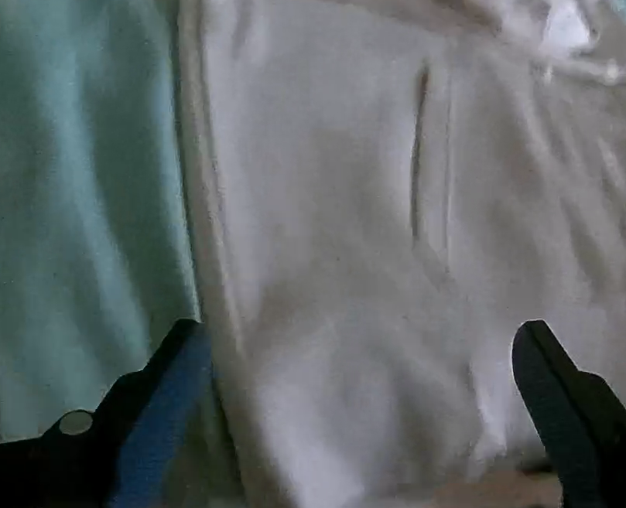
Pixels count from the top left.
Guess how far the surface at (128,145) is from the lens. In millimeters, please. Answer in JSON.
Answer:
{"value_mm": 180}
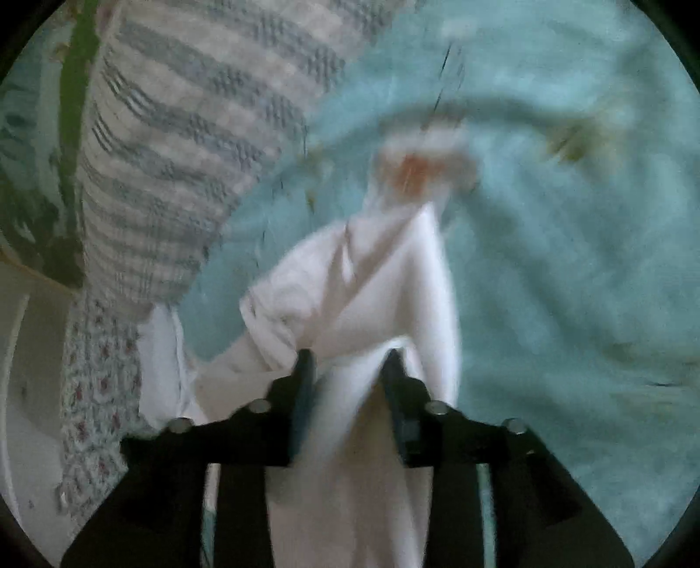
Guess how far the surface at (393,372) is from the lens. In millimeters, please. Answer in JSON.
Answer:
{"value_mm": 99}
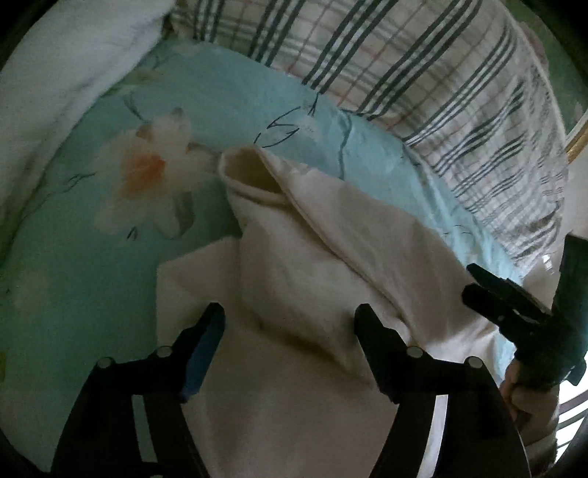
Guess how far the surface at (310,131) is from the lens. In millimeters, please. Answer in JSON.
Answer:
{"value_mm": 222}
